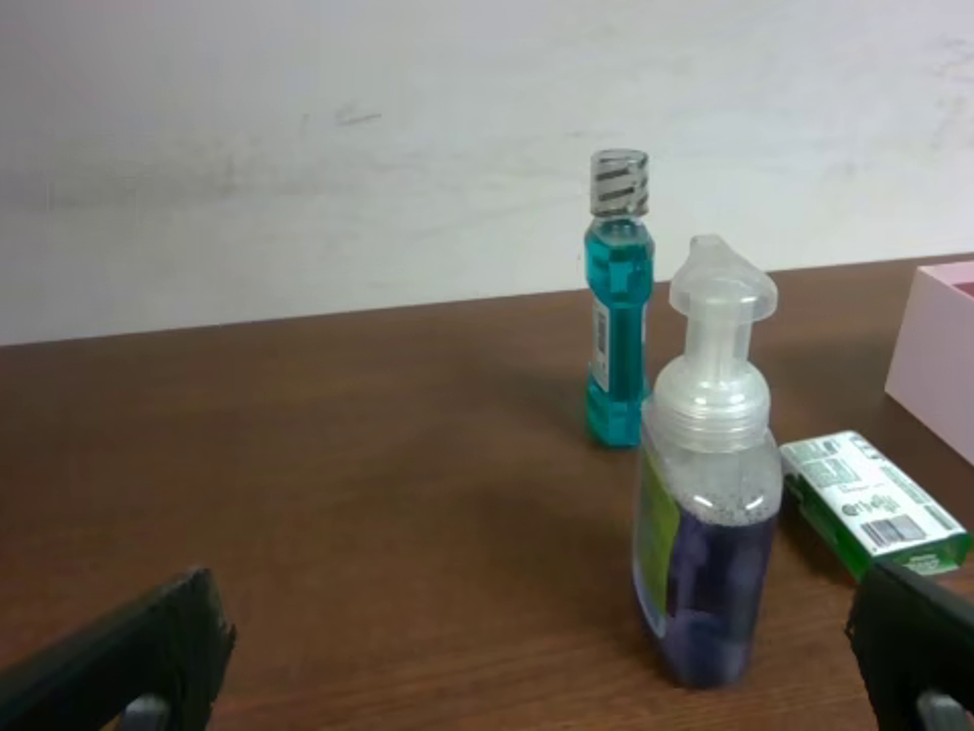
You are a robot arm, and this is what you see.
Input: If a curtain were drawn across the photo starting from the left edge, would the bottle at (x=709, y=466) be hidden before the centre is?
Output: No
Input: In a left-right mirrored copy of this photo, which side shows the bottle at (x=709, y=466), left or right?
Output: Left
